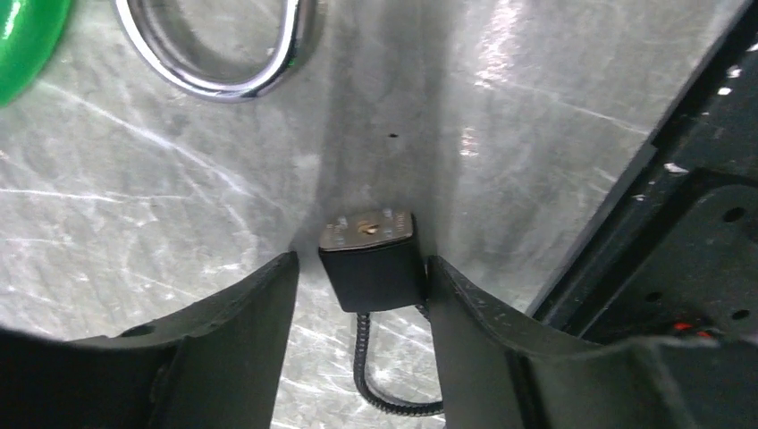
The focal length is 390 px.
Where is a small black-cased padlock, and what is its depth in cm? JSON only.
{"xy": [369, 252], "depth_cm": 12.5}
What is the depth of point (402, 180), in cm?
13.1
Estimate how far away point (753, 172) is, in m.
0.126
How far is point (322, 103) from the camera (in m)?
0.115
